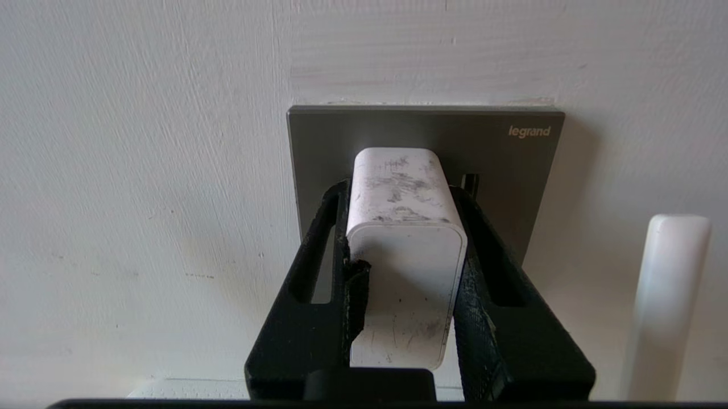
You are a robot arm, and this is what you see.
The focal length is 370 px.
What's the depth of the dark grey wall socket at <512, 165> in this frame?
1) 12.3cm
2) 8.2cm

1)

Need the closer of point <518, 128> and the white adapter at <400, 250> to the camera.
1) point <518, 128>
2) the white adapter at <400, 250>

2)

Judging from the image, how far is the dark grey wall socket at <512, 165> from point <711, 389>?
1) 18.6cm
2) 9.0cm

1)

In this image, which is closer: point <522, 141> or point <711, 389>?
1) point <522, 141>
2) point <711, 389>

1)

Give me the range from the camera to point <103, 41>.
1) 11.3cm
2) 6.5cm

1)

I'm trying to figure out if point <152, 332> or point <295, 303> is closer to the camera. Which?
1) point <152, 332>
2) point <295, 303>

2)

